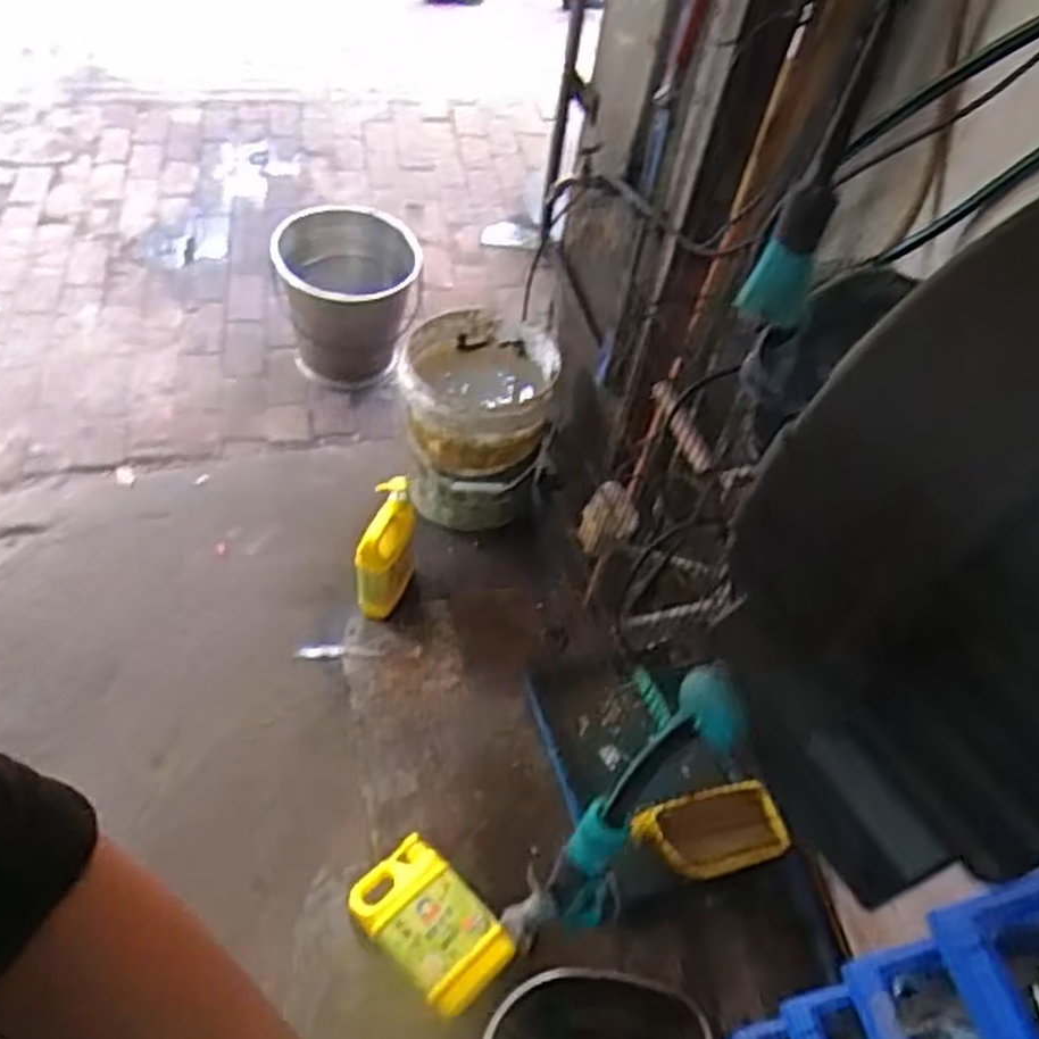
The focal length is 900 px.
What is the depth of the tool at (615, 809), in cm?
65.5
